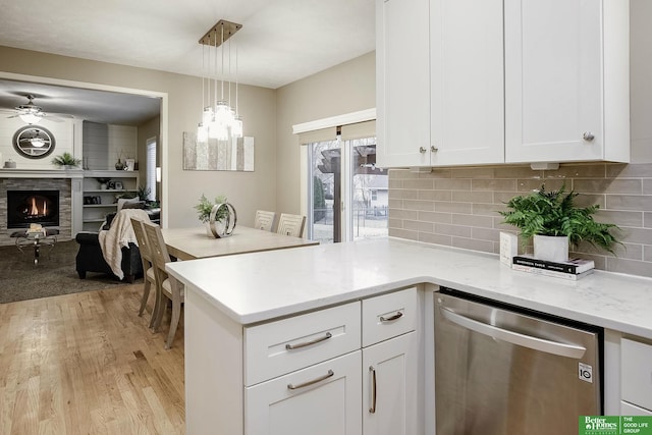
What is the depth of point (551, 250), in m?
1.552
